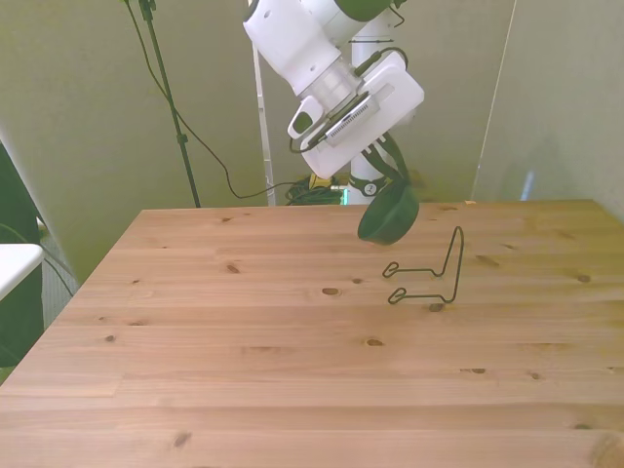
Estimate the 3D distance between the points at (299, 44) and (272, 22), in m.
0.04
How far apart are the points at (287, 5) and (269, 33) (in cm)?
4.0
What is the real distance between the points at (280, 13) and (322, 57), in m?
0.07
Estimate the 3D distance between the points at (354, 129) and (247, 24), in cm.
20.2
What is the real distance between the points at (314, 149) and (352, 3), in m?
0.20
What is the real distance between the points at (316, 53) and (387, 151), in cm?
17.6
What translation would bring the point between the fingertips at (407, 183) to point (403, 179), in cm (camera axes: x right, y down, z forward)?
-0.8, -0.5, -0.7
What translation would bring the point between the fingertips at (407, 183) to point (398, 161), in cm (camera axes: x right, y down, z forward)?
-2.0, -3.1, -2.7
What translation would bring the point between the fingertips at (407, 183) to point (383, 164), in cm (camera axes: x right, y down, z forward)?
-4.2, -2.7, -2.3
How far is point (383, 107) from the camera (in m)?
0.55
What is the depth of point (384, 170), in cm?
60.3
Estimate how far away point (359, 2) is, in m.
0.51
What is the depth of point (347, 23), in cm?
53.8
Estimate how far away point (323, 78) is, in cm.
51.8
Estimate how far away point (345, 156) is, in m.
0.59
